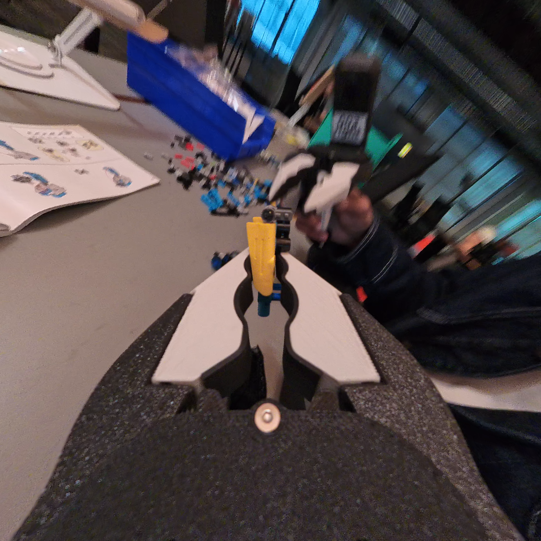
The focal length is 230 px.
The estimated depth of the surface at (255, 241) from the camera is 11 centimeters.
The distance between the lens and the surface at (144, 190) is 30 centimeters.
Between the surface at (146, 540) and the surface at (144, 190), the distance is 33 centimeters.
